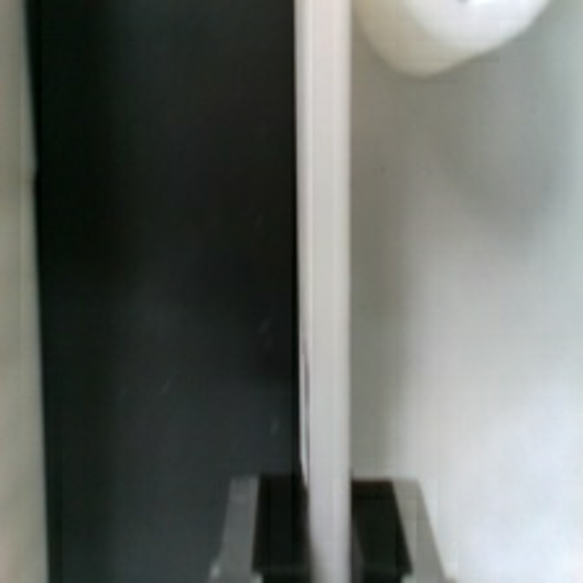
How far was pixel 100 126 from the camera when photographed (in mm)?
102

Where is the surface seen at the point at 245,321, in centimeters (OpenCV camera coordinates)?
(-1.3, 0.5, 10.7)

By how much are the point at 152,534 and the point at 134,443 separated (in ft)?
0.05

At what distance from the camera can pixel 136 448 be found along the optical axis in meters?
0.11

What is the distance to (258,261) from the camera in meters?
0.11

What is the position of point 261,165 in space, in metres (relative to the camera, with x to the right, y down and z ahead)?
(-0.009, -0.017, 0.103)

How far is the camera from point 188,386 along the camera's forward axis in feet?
0.36

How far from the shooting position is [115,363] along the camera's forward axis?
108 millimetres

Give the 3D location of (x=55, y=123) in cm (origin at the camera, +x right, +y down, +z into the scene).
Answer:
(-5.9, -2.3, 10.2)

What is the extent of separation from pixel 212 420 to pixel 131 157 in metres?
0.04

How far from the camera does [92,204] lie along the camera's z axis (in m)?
0.10

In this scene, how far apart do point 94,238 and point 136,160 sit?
1.6 centimetres

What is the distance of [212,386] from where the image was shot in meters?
0.11

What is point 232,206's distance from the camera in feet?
0.34

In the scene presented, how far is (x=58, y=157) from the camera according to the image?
0.10 metres

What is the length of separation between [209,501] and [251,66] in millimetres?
66

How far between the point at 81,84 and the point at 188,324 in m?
0.04
